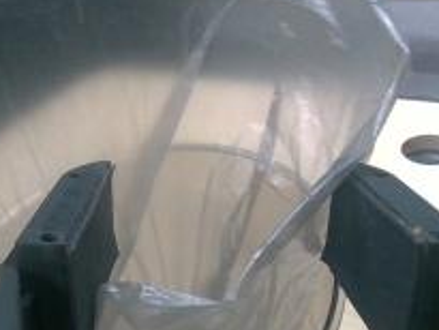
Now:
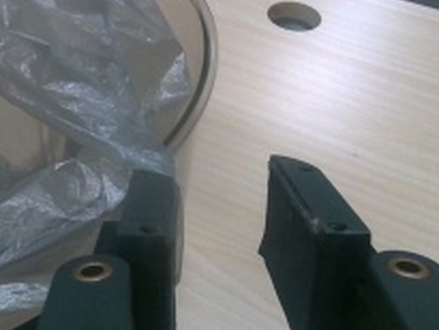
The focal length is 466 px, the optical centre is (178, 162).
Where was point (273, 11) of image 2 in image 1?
[406, 146]
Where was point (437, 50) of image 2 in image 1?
out of view
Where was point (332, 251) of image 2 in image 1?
on the gripper
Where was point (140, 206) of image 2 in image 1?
on the gripper
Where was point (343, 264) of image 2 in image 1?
on the gripper
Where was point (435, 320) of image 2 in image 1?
on the gripper
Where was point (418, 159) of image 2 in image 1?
out of view
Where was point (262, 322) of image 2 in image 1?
out of view
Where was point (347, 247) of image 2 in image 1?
on the gripper
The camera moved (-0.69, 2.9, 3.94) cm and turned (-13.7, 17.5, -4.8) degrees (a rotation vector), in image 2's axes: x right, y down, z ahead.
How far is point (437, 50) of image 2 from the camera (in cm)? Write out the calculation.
Match in image 1: out of view, so can't triangulate
Estimated depth ≈ 40.8 cm
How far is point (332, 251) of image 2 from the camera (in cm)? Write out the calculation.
Match in image 1: it moves with the camera, so can't triangulate
Estimated depth ≈ 7.3 cm
